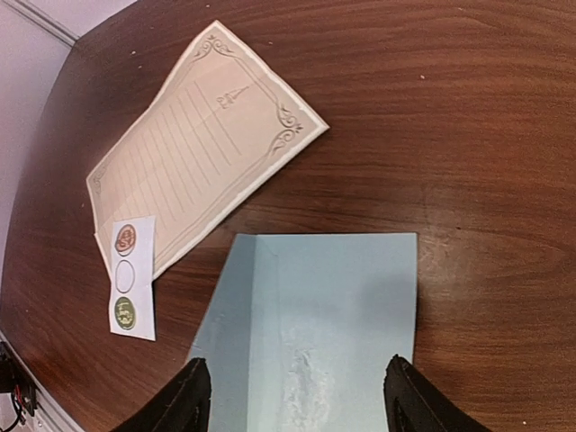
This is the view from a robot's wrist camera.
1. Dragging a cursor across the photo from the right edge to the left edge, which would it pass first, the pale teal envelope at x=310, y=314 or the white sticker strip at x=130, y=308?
the pale teal envelope
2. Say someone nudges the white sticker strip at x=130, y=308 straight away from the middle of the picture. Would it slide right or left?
left
